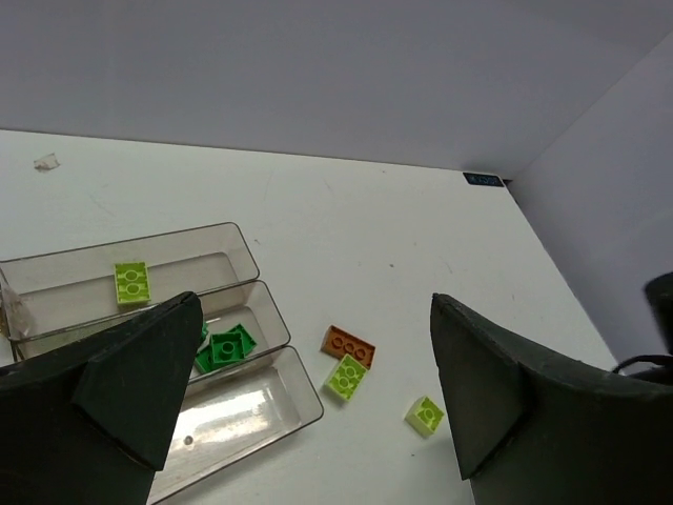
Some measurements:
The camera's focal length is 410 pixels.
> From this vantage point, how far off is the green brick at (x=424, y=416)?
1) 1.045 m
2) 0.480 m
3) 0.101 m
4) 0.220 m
2
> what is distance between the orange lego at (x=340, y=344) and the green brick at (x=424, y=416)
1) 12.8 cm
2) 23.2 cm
1
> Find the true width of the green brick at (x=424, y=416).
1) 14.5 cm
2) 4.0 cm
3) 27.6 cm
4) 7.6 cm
2
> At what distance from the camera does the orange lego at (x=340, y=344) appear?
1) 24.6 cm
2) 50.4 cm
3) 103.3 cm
2
